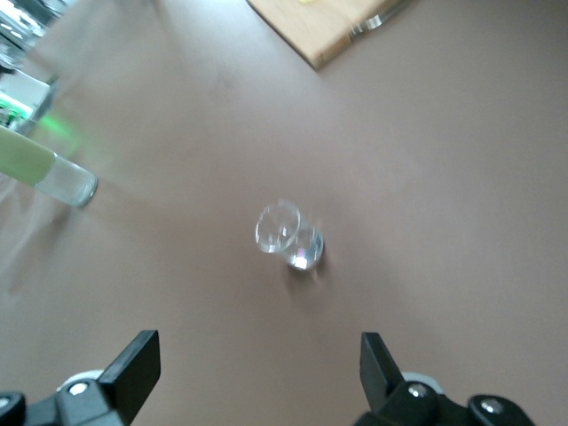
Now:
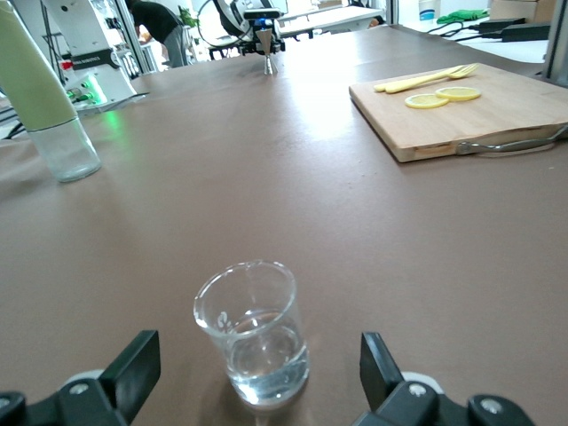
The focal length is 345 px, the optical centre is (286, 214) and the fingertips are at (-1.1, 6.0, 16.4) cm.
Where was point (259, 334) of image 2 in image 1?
[294, 238]
